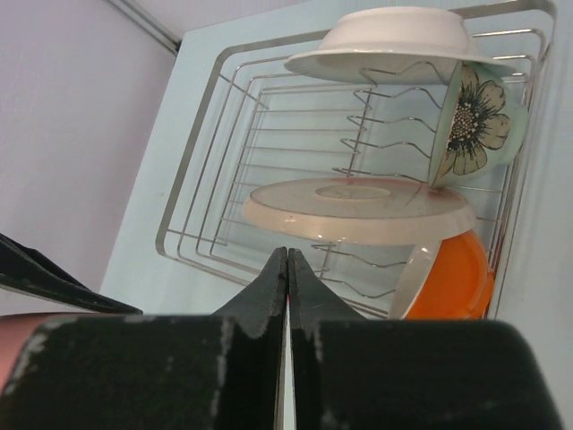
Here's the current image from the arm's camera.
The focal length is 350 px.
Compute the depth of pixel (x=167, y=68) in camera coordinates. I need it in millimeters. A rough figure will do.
839
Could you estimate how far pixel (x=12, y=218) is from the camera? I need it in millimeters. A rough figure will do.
627
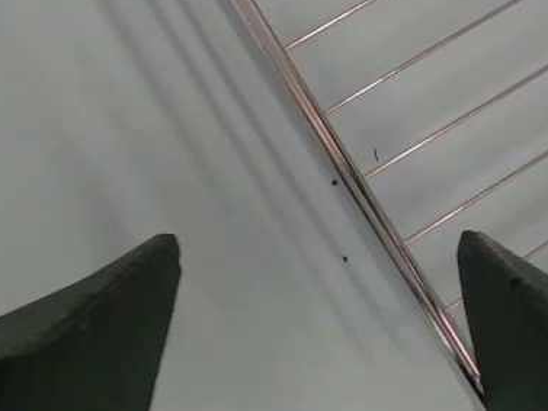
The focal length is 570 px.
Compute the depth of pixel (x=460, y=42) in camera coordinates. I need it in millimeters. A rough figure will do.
229
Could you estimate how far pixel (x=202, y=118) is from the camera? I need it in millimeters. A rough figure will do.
228
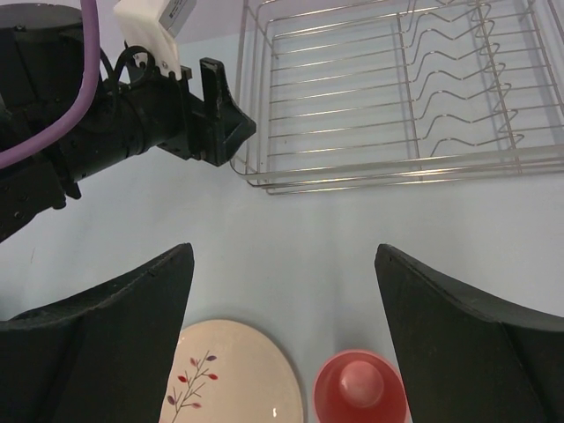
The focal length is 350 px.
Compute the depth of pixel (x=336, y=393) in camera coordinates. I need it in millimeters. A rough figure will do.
348
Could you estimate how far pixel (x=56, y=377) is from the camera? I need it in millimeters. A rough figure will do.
62
